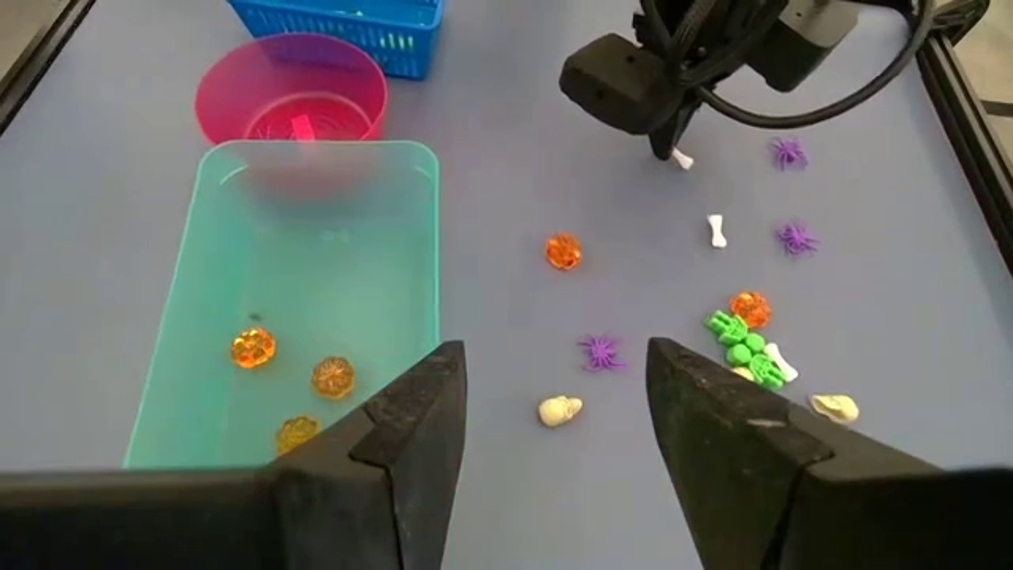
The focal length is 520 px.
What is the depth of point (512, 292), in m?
0.329
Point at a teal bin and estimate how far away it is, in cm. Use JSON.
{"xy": [174, 301], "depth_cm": 23.7}
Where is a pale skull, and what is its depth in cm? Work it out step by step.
Pixel: (557, 410)
Opposite edges: (538, 411), (578, 411)
Size in pixels = 578 − 538 = 40 px
Real size ≈ 2.2 cm
Depth = focal length × real size / size in pixels = 520 × 2.2 / 40 = 28.6 cm
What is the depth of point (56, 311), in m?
0.298
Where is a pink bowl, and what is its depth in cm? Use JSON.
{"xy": [293, 103], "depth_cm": 38.0}
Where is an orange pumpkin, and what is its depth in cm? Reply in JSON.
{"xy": [564, 250], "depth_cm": 33.9}
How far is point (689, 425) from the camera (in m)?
0.086
